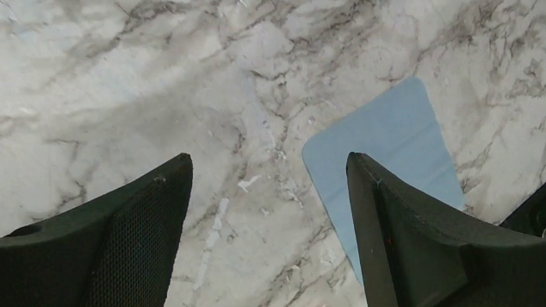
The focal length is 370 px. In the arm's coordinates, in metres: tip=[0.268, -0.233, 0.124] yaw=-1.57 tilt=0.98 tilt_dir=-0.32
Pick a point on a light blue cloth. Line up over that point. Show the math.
Light blue cloth: at (392, 131)
Going straight down, the gripper lands at: (202, 147)
Offset right in the picture ~ 0.162 m
Offset up in the picture ~ 0.010 m
Picture right, in the arm's axes = (cos(yaw), sin(yaw)) = (cos(-1.57), sin(-1.57)) = (0.001, -1.000)
Picture up, in the arm's axes = (-sin(yaw), cos(yaw)) = (1.000, 0.001)
Move = offset right * picture right + offset up * picture up = 0.162 * (0.001, -1.000) + 0.010 * (1.000, 0.001) = (0.010, -0.162) m
Goal = tip + move = (0.268, -0.233) + (0.010, -0.162) = (0.278, -0.395) m
Length of the move = sqrt(0.010**2 + (-0.162)**2) = 0.162 m
Lined up before the move (within 0.02 m)? 0.162 >= 0.02, so no
